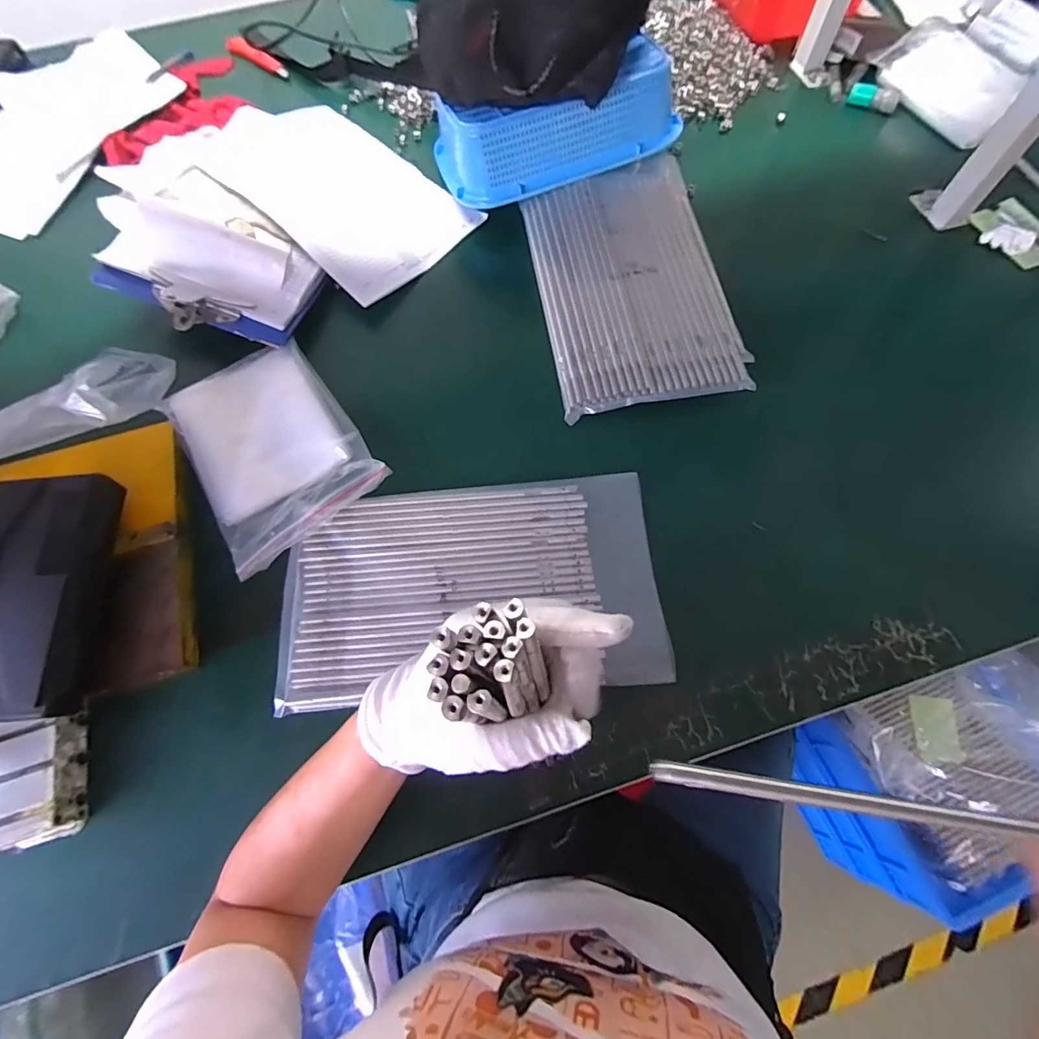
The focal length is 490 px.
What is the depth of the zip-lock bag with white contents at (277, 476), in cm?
48.6
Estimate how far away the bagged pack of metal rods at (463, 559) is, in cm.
43.8
